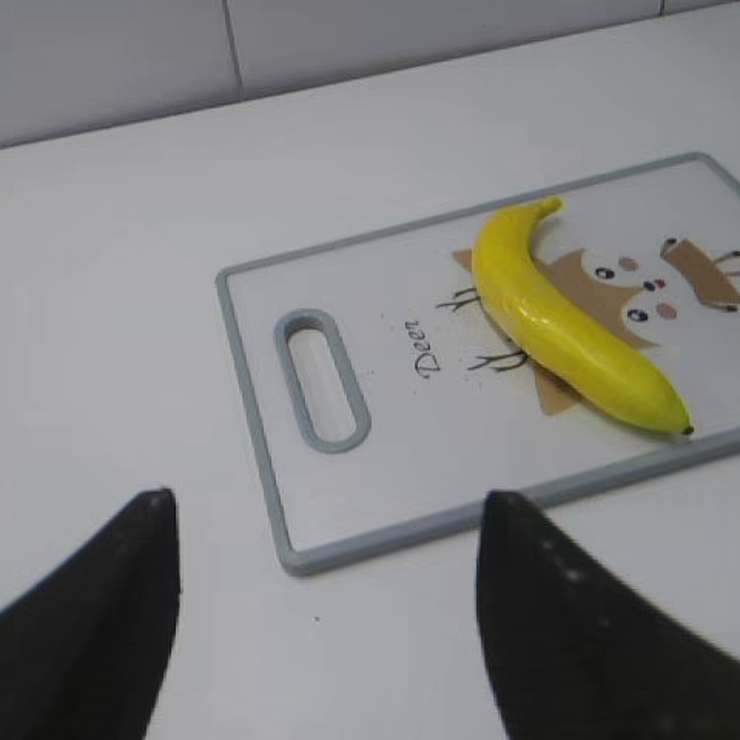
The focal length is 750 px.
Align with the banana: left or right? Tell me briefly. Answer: Right for the banana.
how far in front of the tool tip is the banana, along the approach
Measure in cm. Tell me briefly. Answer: About 29.0 cm, forward only.
